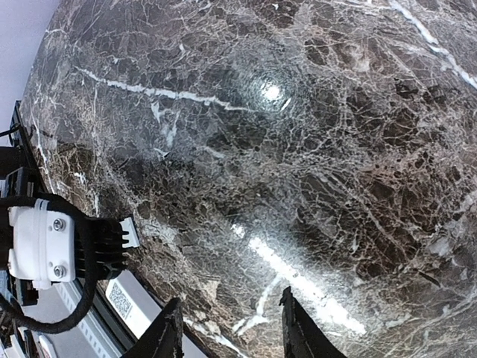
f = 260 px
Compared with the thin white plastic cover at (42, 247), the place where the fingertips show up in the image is lower.
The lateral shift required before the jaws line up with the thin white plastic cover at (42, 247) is 0.103 m to the left.
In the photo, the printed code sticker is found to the left of the gripper.
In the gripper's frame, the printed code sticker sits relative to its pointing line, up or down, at 0.097 m down.
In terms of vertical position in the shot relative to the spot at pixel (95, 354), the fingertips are further up.
